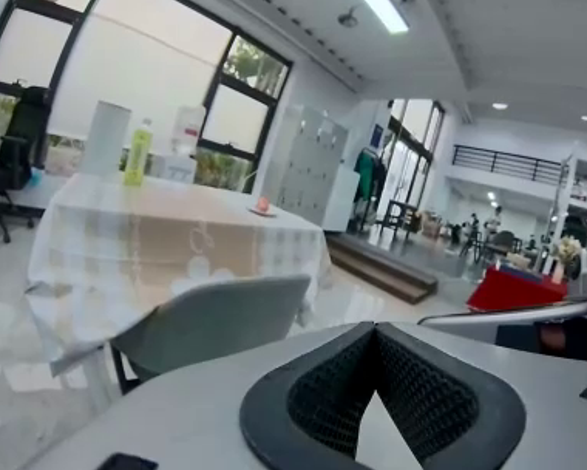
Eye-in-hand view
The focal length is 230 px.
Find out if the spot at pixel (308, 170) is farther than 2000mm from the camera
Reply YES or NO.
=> YES
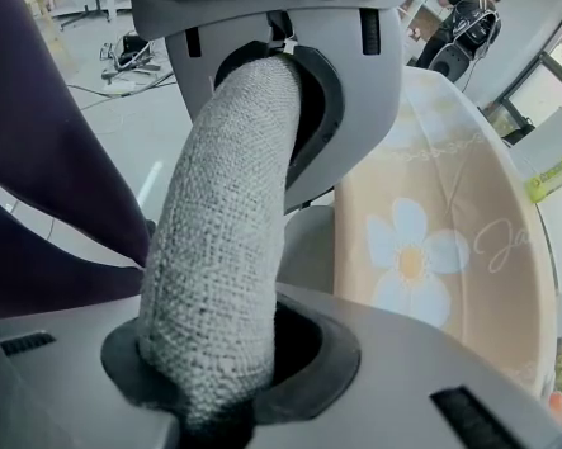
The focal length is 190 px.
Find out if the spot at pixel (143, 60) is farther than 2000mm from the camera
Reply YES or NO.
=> NO
